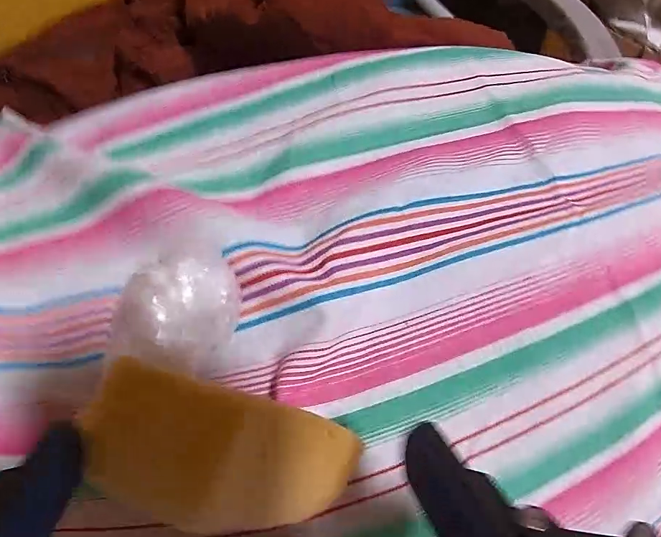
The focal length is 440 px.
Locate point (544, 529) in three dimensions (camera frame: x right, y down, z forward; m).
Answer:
(0.045, 0.049, 0.070)

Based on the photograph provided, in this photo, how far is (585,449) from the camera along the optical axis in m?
0.150

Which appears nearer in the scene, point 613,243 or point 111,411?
point 111,411

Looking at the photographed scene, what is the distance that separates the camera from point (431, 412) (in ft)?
0.514

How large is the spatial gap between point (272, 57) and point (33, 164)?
17.2 cm

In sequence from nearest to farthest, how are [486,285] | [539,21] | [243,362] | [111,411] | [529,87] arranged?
[111,411]
[243,362]
[486,285]
[529,87]
[539,21]

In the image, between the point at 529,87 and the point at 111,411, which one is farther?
the point at 529,87

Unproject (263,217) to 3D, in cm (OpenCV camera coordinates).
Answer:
(-2.8, -2.2, 19.0)

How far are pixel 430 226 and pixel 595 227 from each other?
0.317 feet

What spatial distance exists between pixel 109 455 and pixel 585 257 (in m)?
0.216

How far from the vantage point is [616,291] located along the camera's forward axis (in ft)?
0.614

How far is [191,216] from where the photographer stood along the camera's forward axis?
0.178 meters

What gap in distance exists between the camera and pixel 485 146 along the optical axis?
0.730 feet

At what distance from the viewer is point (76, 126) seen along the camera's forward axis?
22.1 cm

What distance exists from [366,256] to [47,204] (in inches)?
6.36

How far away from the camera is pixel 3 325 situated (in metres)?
0.159

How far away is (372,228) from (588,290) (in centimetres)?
10.9

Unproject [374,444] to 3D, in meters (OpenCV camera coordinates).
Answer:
(0.017, 0.062, 0.150)

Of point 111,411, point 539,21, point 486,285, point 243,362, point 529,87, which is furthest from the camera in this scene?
point 539,21

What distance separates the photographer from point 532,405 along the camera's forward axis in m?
0.159

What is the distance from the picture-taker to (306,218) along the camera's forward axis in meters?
0.193

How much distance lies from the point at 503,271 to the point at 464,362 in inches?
1.87

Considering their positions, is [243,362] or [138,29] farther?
[138,29]
